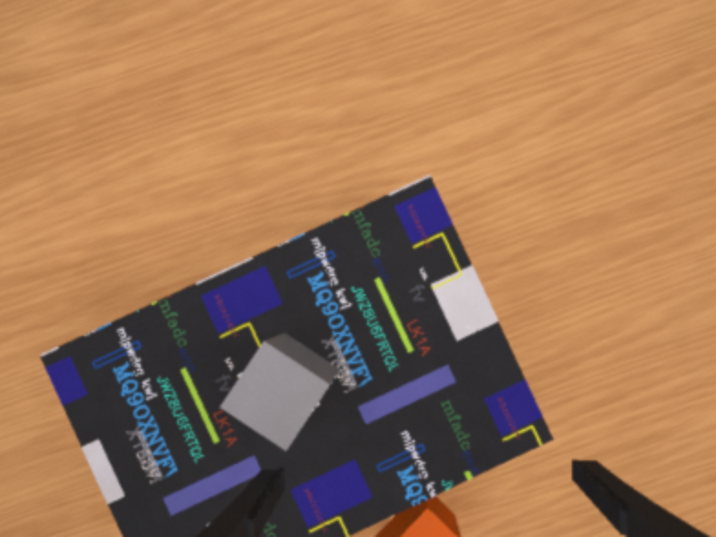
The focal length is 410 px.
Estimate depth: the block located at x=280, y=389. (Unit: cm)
14.7
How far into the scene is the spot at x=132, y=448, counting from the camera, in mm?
179
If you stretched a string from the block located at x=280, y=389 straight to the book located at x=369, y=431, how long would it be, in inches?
1.9
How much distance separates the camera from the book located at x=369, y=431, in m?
0.171
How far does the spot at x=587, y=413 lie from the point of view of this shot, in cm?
19.3
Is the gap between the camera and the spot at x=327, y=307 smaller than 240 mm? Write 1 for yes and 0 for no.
1
